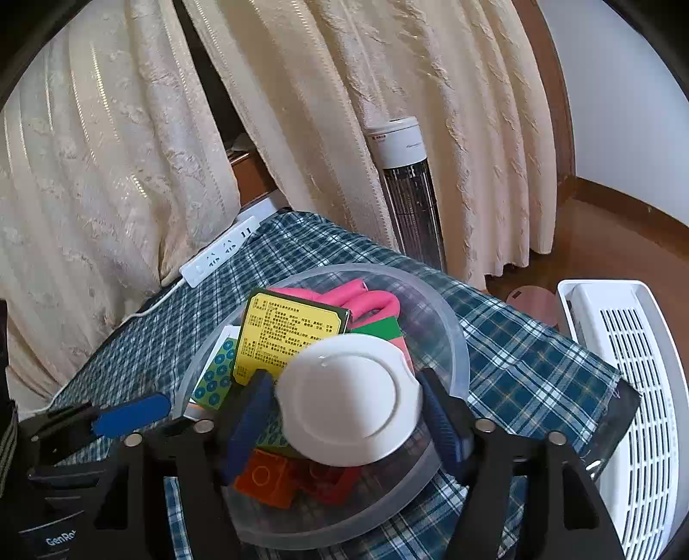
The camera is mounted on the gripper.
The camera is separated from pixel (393,316) by 17.2 cm.
Of pixel (415,273) and pixel (289,161), the more remote from the camera is pixel (289,161).
The distance between the camera and pixel (261,461) comes out to 13.2 cm.
Relative to the camera, pixel (500,215) sits at a depth of 90.2 cm.
From where the picture was taken, pixel (317,104) is about 38.4 cm away.
Measured from the camera, pixel (305,396) is 10.8 cm away.
